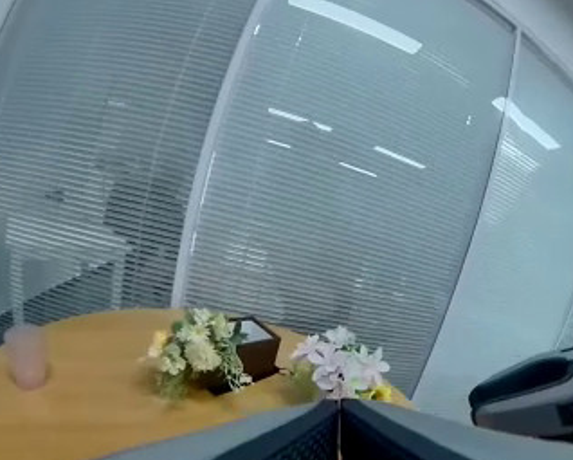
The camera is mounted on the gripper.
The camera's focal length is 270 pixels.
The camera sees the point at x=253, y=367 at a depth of 60.4 centimetres.
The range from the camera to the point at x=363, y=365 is 48.6 centimetres.
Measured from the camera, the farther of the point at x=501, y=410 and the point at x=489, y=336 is the point at x=489, y=336.
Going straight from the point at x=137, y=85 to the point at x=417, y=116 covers 103.5 centimetres.
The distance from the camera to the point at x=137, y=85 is 90.2 centimetres.
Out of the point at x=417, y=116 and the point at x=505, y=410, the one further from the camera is the point at x=417, y=116.
